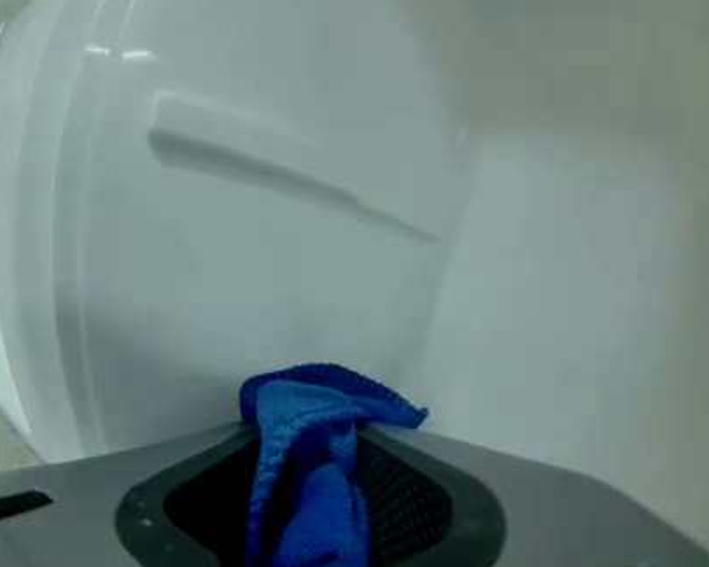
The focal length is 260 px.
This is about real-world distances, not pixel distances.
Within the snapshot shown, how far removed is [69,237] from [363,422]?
0.384 feet

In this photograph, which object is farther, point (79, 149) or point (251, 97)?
point (251, 97)

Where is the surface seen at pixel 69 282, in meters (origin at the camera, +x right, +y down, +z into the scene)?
(-0.079, -0.001, 0.048)

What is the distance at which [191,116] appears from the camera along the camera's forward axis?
0.057 meters

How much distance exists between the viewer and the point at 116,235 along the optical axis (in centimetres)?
5.4

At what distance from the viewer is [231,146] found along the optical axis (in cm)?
6.7

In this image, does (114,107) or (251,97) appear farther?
(251,97)

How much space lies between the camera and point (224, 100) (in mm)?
61

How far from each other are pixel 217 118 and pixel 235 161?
1.4cm

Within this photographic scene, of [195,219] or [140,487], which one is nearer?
[140,487]

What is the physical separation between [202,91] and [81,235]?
0.052 metres

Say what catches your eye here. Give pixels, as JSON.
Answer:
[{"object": "blue cloth", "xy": [310, 538]}]

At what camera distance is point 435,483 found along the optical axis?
5.8cm

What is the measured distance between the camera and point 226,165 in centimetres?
6.8

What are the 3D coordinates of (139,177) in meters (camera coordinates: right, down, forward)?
(-0.056, -0.030, 0.054)

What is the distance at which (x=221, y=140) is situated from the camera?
65 mm

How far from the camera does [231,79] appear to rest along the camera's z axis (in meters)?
0.060
